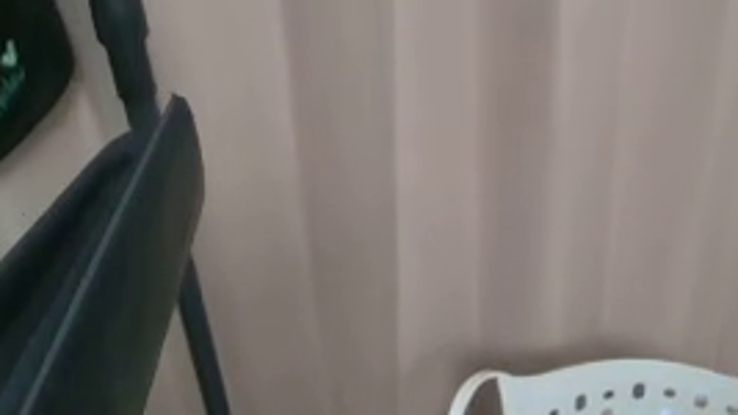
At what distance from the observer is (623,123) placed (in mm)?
982

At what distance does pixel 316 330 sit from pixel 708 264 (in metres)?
0.514

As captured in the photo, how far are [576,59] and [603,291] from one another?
352mm

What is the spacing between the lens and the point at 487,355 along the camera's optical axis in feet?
3.969

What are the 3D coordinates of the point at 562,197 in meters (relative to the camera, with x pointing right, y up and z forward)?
(0.226, 0.011, 1.021)

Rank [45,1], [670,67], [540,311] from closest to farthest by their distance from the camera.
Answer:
[45,1], [670,67], [540,311]

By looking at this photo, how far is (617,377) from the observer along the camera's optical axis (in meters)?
0.980

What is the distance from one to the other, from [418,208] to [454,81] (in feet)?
0.527

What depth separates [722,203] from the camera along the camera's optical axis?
42.13 inches

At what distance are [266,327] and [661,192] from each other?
507 millimetres

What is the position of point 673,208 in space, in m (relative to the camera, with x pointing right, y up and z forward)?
(0.374, -0.002, 1.068)

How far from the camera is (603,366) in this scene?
970 mm

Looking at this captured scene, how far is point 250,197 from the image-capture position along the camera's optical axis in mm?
1009

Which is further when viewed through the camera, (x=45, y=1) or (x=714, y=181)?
(x=714, y=181)

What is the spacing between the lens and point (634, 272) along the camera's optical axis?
1.125m

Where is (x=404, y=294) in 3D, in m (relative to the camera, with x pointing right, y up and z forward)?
(0.048, -0.104, 1.092)

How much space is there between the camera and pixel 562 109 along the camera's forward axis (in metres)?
0.949

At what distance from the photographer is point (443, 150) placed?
3.251 feet

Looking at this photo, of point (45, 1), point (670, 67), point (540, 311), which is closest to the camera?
point (45, 1)

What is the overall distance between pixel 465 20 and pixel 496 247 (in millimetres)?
305

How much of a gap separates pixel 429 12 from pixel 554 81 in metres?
0.152

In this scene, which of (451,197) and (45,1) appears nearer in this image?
(45,1)
